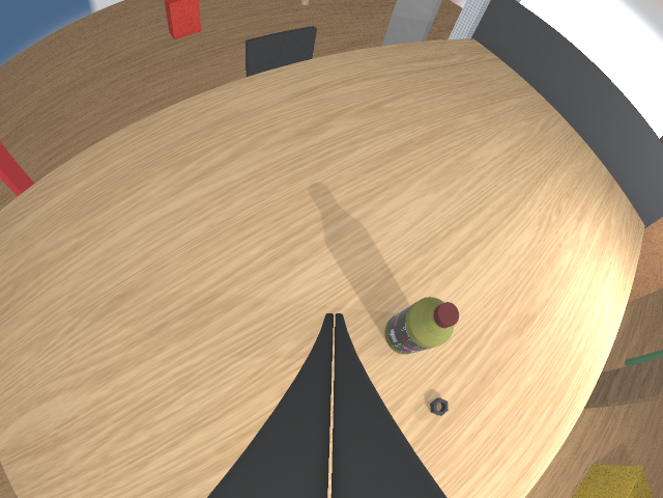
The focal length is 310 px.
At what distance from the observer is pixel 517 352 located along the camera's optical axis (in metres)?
0.490

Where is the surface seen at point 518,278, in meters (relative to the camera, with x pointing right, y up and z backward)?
(0.390, -0.062, -0.558)

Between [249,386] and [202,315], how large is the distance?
0.127 metres

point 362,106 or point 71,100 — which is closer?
point 362,106

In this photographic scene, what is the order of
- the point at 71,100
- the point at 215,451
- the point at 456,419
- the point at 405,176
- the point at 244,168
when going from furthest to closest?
the point at 71,100, the point at 405,176, the point at 244,168, the point at 456,419, the point at 215,451

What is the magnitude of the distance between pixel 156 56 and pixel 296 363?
8.250 ft

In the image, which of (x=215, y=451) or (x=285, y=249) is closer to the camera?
(x=215, y=451)

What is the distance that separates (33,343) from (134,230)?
0.293 m

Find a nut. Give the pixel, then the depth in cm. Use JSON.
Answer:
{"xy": [442, 409], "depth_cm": 42.3}

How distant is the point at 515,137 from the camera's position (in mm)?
769

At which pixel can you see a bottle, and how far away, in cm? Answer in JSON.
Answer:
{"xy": [422, 326], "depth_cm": 36.7}

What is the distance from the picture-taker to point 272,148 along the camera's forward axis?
583 mm

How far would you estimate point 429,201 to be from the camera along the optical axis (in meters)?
0.594

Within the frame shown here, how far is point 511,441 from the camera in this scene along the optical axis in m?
0.415

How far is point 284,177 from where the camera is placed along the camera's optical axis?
1.832 ft

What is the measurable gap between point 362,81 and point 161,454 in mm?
908

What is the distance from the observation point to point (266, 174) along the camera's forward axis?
0.555 meters

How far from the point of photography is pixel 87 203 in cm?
46.6

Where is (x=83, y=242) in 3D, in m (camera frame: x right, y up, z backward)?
(-0.454, 0.012, -0.436)
